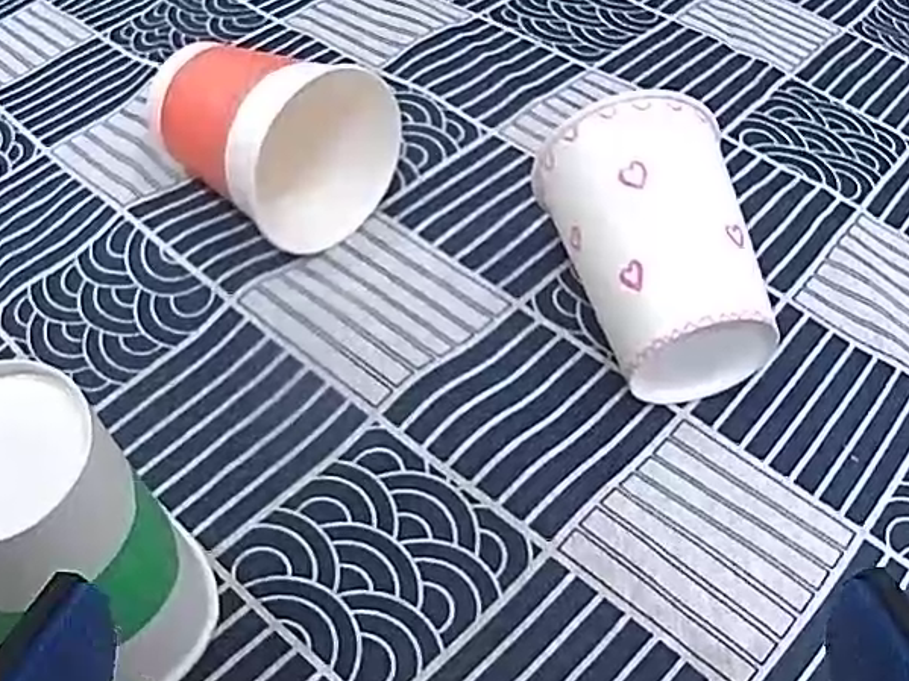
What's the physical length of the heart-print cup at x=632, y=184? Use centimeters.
~10.7 cm
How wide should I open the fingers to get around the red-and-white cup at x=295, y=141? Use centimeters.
~6.3 cm
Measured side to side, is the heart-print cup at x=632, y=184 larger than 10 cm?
no
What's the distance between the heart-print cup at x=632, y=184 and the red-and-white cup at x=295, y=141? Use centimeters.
~12.3 cm
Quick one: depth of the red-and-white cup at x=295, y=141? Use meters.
~0.333 m
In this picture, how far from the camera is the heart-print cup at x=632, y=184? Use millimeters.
~301 mm
